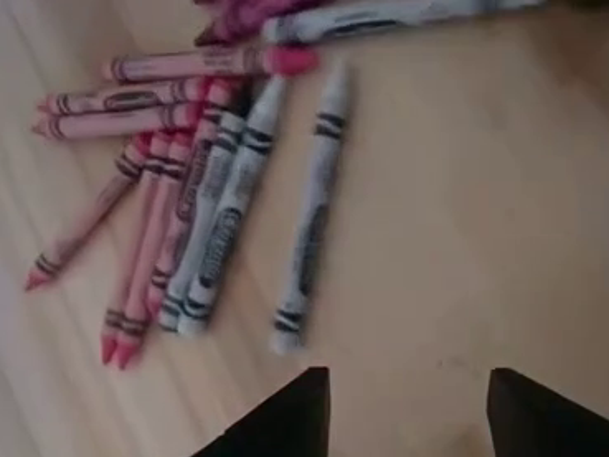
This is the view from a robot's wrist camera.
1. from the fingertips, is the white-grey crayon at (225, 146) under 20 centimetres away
yep
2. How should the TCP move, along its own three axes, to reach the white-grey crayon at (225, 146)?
left by 5.7 centimetres; up by 4.3 centimetres; forward by 8.7 centimetres
